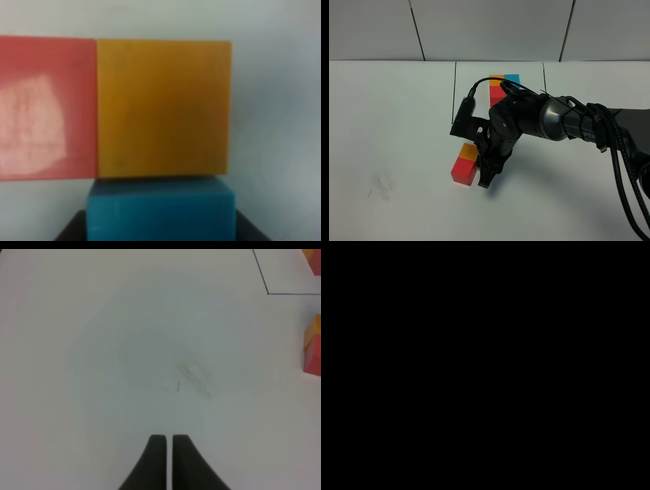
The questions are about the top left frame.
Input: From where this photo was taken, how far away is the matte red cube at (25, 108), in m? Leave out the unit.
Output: 0.097
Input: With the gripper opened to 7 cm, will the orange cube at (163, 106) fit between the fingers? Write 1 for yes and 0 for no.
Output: 1
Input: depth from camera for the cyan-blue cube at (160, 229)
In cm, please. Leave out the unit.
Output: 10.0
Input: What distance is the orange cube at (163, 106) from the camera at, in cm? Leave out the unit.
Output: 9.8
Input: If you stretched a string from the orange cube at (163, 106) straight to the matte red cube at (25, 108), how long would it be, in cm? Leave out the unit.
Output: 3.9
